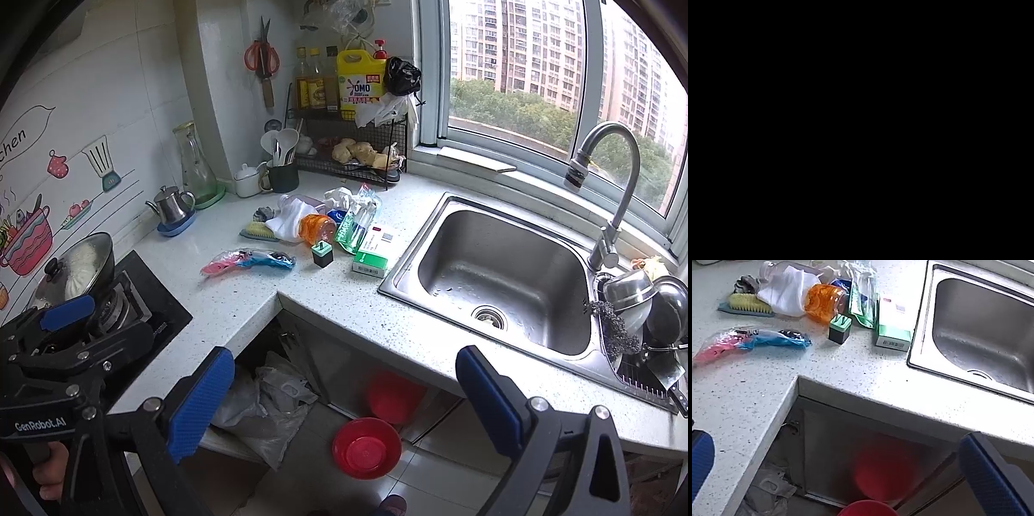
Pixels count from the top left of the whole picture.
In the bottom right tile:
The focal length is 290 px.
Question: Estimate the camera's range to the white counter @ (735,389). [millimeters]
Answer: It's 391 millimeters away.

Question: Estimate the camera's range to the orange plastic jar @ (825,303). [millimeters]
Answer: It's 465 millimeters away.

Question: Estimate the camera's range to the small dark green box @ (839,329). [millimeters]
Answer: It's 451 millimeters away.

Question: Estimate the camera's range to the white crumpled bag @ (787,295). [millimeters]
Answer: It's 488 millimeters away.

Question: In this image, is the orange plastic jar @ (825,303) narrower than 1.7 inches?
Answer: no

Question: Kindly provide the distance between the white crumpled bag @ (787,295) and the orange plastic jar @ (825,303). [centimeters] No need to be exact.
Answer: Straight line: 7 centimeters.

